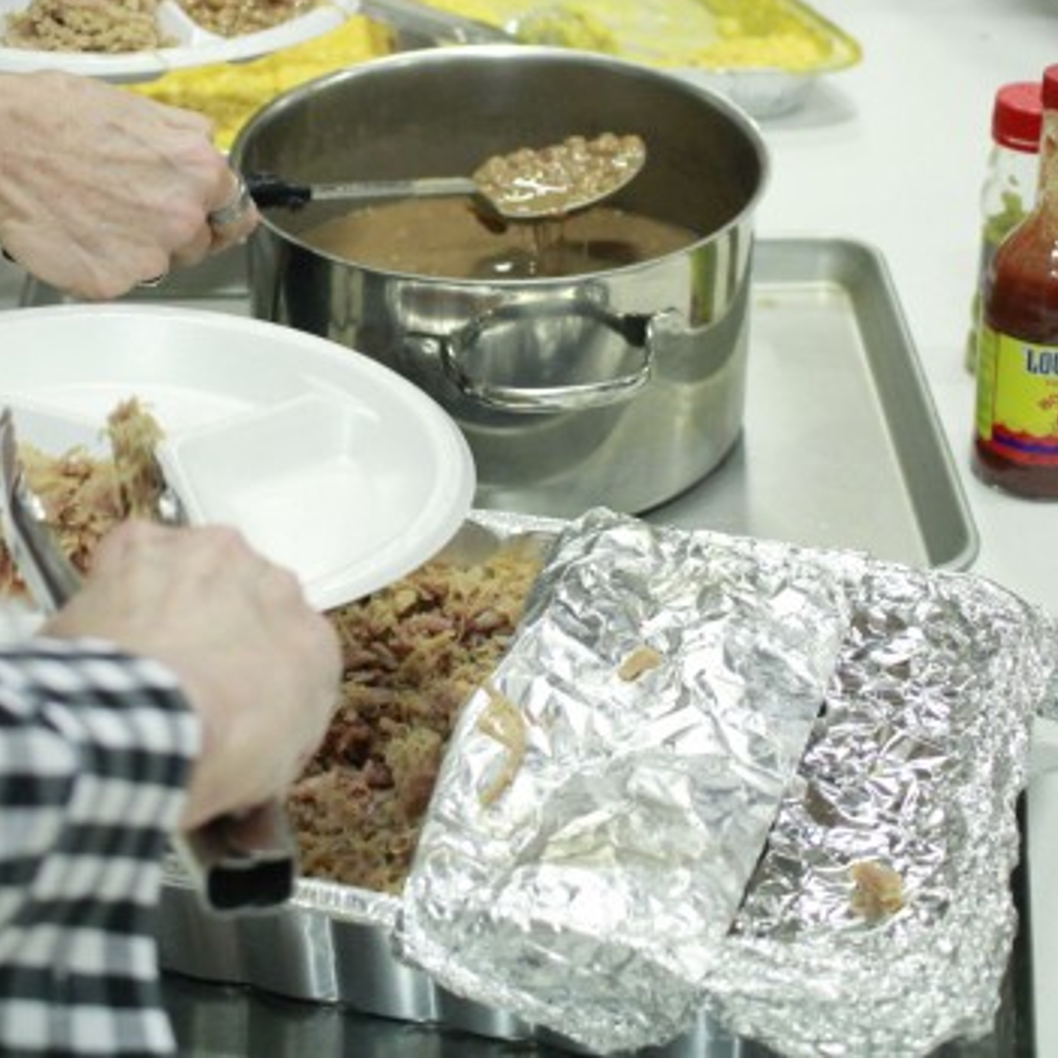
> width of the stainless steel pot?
0.24 m
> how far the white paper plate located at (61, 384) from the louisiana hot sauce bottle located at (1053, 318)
0.44 m
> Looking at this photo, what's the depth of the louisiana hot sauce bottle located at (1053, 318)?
1.53 m
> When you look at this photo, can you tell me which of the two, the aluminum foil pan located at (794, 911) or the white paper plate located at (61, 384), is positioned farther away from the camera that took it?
the white paper plate
